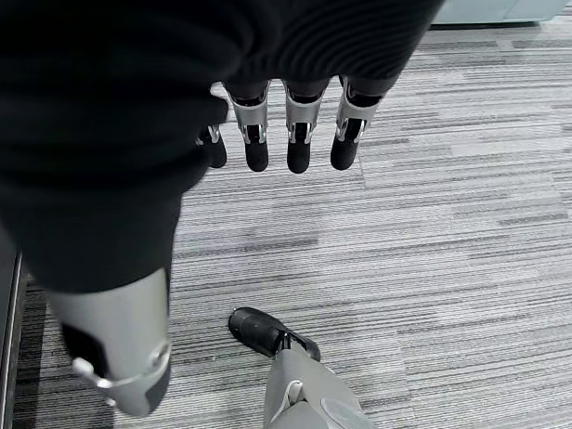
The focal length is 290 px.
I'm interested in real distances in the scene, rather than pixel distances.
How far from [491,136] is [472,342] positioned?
0.48m

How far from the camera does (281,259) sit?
1.954 ft

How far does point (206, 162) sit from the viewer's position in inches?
2.83

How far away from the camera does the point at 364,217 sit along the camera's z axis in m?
0.64

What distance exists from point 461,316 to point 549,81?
678 millimetres

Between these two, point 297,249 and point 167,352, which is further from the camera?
point 297,249

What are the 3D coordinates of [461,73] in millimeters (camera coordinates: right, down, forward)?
(448, -358, 785)

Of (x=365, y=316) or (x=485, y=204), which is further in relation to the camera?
(x=485, y=204)

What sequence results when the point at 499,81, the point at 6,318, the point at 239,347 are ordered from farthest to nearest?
the point at 499,81
the point at 239,347
the point at 6,318

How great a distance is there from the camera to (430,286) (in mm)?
597

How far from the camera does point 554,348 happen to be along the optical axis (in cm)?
57.2

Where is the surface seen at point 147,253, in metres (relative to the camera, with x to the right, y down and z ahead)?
(-0.030, 0.008, 0.063)

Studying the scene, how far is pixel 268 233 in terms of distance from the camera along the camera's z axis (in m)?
0.61

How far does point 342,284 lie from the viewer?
0.59 metres

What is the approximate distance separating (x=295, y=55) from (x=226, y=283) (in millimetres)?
542

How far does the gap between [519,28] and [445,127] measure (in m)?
0.43

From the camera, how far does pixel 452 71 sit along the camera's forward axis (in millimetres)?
785
